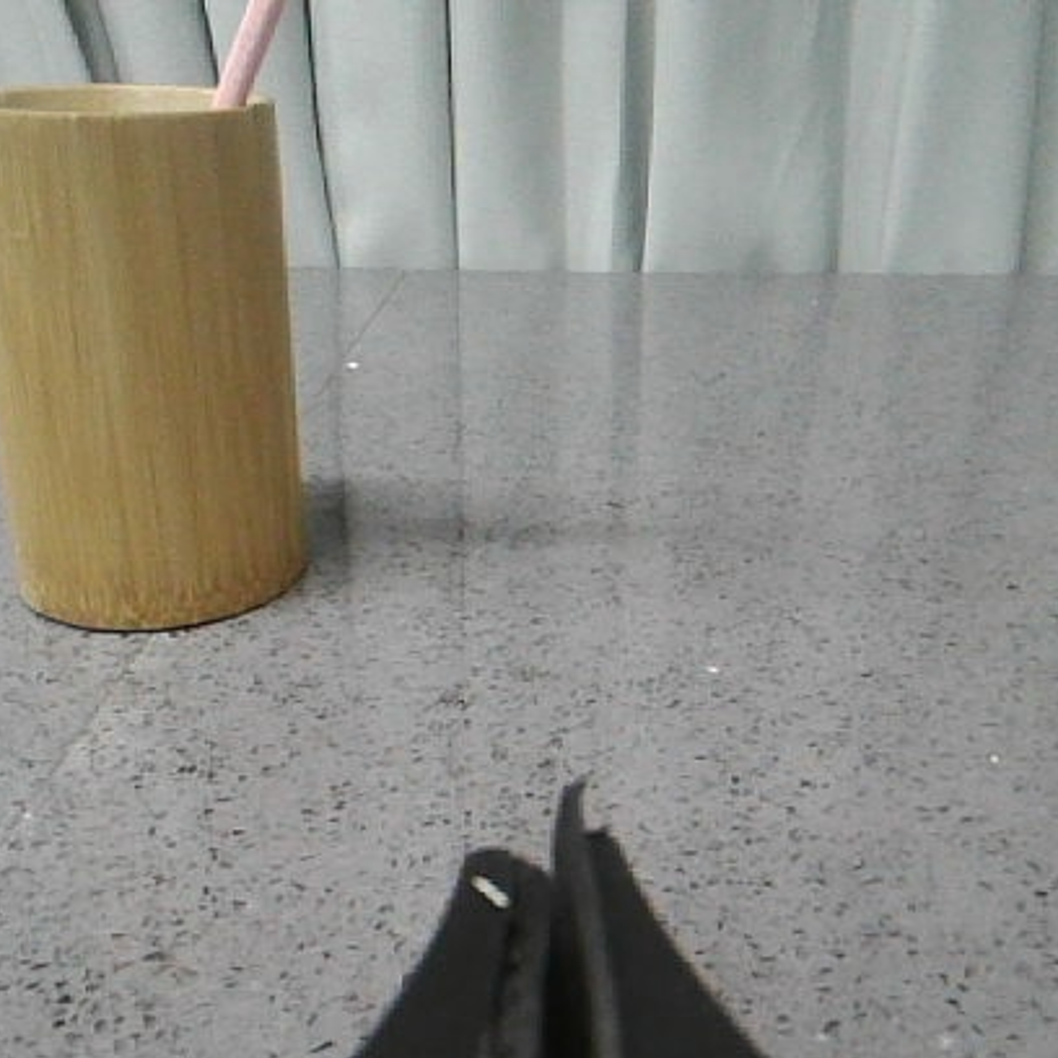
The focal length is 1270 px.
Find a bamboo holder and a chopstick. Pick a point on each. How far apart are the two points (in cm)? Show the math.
Bamboo holder: at (128, 359), depth ≈ 31.1 cm
Chopstick: at (250, 45), depth ≈ 30.5 cm
Gap across the image ≈ 7.9 cm
Depth gap = 31.1 - 30.5 = 0.6 cm
Straight-line distance = √(gap across the image² + depth gap²) = √(7.9² + 0.6²) = 7.9 cm
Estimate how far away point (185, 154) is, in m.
0.298
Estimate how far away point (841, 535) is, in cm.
40.3
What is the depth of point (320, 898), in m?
0.245
